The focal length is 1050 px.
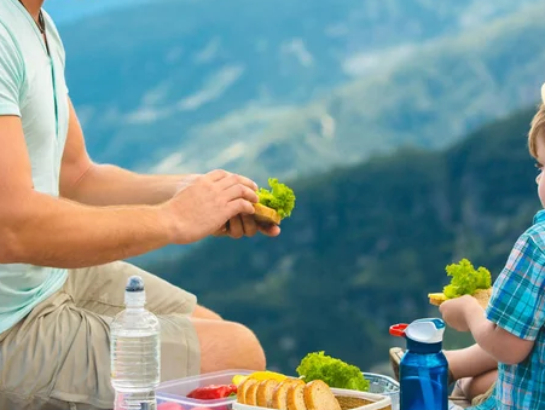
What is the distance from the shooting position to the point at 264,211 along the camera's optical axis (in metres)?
3.62

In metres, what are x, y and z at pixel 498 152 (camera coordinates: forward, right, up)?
(24.18, 5.20, 1.20)

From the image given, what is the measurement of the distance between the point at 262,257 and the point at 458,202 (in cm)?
527

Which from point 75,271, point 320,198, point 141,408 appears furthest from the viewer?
point 320,198

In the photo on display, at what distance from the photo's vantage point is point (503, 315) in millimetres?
3076

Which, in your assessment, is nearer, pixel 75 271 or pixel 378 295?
pixel 75 271

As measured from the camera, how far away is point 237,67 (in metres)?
27.4

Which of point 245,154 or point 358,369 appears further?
point 245,154

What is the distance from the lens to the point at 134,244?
311cm

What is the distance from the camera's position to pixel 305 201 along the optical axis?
2504 cm

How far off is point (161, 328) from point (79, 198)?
782 millimetres

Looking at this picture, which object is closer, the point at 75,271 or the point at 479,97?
the point at 75,271

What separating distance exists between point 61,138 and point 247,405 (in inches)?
44.0

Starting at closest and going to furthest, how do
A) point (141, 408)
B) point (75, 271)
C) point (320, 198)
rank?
point (141, 408) → point (75, 271) → point (320, 198)

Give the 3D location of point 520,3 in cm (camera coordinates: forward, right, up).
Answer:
(2776, 655, 533)

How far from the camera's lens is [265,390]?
3071 mm

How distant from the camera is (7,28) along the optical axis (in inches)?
124

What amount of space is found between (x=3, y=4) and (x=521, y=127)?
73.9 feet

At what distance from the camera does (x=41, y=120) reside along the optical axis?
10.7 feet

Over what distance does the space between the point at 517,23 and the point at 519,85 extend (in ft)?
6.64

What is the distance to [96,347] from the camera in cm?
348

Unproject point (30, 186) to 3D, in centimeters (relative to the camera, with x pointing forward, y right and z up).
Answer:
(295, -68, 5)

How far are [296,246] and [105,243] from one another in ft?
79.3
